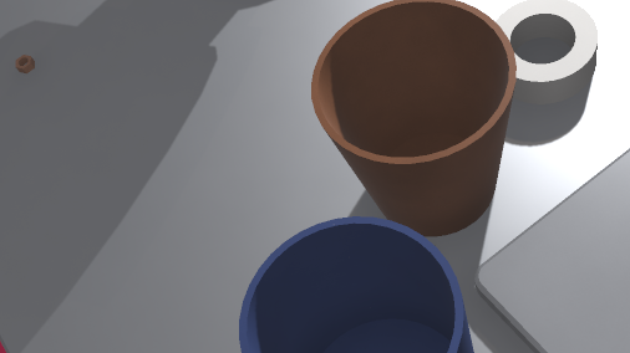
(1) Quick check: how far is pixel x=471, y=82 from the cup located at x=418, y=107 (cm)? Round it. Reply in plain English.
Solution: ~4 cm
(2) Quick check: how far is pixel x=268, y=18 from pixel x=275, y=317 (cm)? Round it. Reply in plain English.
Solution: ~23 cm
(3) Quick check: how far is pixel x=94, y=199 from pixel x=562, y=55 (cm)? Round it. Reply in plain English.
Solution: ~26 cm
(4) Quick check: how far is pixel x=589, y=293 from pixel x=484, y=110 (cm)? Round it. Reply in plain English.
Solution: ~10 cm
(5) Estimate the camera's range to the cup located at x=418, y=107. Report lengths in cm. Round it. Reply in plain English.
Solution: 47 cm.
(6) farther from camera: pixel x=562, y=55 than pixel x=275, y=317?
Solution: Yep.
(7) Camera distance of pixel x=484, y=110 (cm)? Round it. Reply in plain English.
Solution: 45 cm.
